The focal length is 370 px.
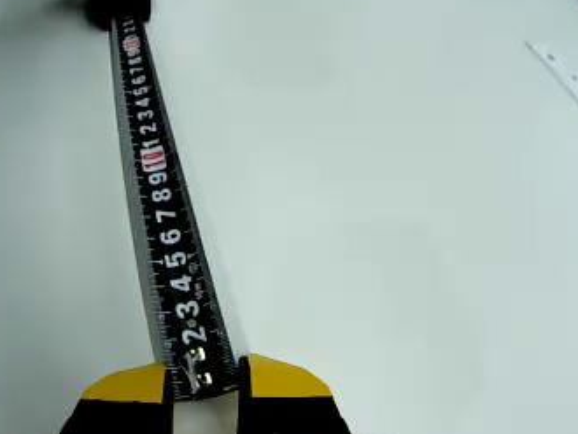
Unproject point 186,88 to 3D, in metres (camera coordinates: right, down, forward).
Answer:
(-0.057, -0.073, 0.196)

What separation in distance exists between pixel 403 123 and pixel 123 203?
16.0cm

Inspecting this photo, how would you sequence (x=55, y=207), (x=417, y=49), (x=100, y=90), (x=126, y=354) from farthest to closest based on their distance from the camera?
(x=417, y=49) → (x=100, y=90) → (x=55, y=207) → (x=126, y=354)

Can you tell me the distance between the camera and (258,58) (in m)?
0.216

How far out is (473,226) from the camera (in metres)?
0.181

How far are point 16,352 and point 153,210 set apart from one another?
0.086 meters

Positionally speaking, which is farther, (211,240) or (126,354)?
(211,240)

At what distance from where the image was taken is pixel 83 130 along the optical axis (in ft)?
0.565

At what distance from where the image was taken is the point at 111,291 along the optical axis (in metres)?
0.137

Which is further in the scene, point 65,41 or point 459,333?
point 65,41

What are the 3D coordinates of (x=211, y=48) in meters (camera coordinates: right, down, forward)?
(-0.047, -0.108, 0.216)

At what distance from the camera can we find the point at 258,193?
0.170m

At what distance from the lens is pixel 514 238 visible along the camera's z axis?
18.2cm

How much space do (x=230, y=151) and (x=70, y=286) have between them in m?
0.098

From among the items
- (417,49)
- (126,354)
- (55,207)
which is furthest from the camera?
(417,49)

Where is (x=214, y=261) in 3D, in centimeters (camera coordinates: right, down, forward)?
(-3.0, 1.9, 15.1)

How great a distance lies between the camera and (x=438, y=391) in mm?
139

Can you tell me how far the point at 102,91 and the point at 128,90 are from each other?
2.4cm

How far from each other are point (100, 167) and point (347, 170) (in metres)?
0.123

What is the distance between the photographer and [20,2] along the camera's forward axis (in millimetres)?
234

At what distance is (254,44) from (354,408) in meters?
0.214

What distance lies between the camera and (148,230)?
0.141m

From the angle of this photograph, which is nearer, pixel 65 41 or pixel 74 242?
pixel 74 242
